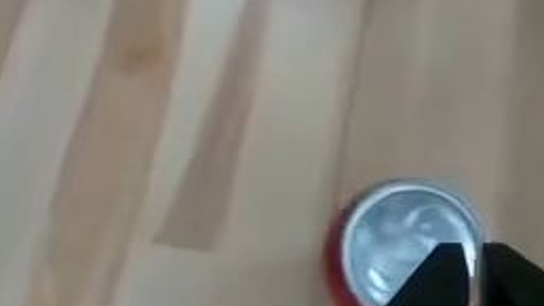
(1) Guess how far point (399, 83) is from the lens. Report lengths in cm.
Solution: Estimated at 39.8 cm.
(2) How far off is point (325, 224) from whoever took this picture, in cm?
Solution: The camera is 37.1 cm from point (325, 224).
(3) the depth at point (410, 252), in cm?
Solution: 24.2 cm or so.
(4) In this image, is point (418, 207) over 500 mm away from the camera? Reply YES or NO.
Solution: NO
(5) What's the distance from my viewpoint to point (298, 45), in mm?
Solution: Point (298, 45) sits about 407 mm away.
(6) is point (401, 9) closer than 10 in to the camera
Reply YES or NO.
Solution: NO
